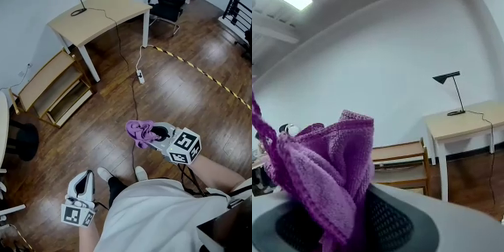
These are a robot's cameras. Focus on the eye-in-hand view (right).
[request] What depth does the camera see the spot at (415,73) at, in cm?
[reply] 168.4 cm
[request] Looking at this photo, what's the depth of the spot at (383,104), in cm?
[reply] 188.5 cm
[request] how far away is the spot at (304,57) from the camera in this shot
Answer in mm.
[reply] 1992 mm
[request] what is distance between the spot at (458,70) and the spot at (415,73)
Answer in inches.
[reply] 21.9 in
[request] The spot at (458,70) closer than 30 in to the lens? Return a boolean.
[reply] False
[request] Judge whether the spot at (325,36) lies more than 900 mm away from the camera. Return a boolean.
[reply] True
